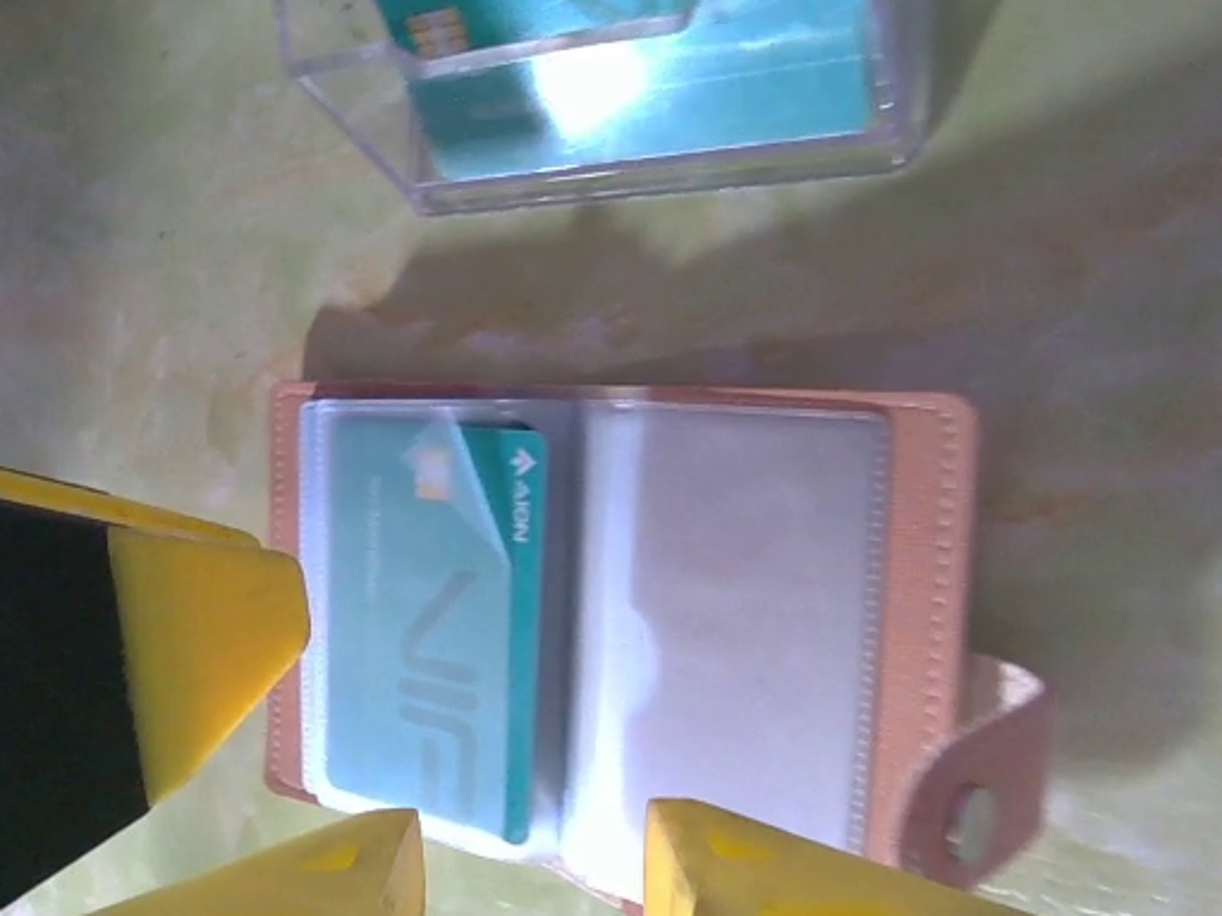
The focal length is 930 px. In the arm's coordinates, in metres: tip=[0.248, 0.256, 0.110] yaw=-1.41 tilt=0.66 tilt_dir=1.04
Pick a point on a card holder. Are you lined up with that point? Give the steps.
Card holder: pixel (756, 568)
Spot straight below the gripper: (772, 674)
Gap right in the image ~ -0.003 m
Gap up in the image ~ 0.019 m
Image right, in the arm's axes = (cos(yaw), sin(yaw)) = (cos(-1.41), sin(-1.41)) = (0.160, -0.987)
Image up, in the arm's axes = (-sin(yaw), cos(yaw)) = (0.987, 0.160)
Move = gap right * image right + gap up * image up = -0.003 * (0.160, -0.987) + 0.019 * (0.987, 0.160) = (0.018, 0.006) m
Goal = tip + move = (0.248, 0.256) + (0.018, 0.006) = (0.266, 0.262) m
Length of the move = sqrt(0.018**2 + 0.006**2) = 0.019 m
Lined up (within 0.02 m)? 0.019 < 0.02, so yes
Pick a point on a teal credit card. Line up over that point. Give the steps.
Teal credit card: pixel (438, 501)
Spot straight below the gripper: (772, 674)
Gap right in the image ~ -0.069 m
Gap up in the image ~ 0.030 m
Image right, in the arm's axes = (cos(yaw), sin(yaw)) = (cos(-1.41), sin(-1.41)) = (0.160, -0.987)
Image up, in the arm's axes = (-sin(yaw), cos(yaw)) = (0.987, 0.160)
Move = gap right * image right + gap up * image up = -0.069 * (0.160, -0.987) + 0.030 * (0.987, 0.160) = (0.019, 0.073) m
Goal = tip + move = (0.248, 0.256) + (0.019, 0.073) = (0.267, 0.329) m
Length of the move = sqrt(0.019**2 + 0.073**2) = 0.075 m
Lined up already (within 0.02 m)? 0.075 >= 0.02, so no
